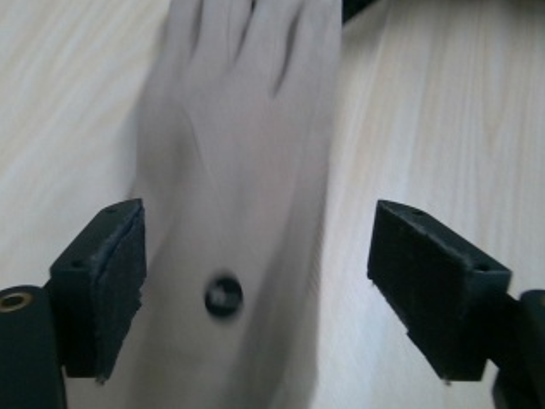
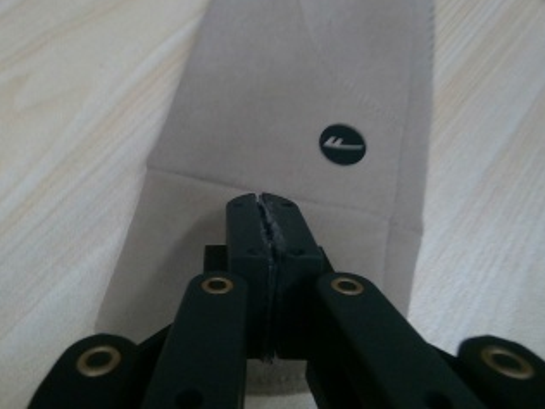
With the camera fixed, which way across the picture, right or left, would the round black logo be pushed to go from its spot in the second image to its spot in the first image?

Left.

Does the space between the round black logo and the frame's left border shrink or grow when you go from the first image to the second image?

Grow.

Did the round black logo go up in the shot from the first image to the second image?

Yes.

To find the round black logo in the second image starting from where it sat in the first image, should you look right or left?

Right.

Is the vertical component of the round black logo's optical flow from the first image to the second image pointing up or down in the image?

Up.

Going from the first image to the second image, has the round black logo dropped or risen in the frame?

Risen.

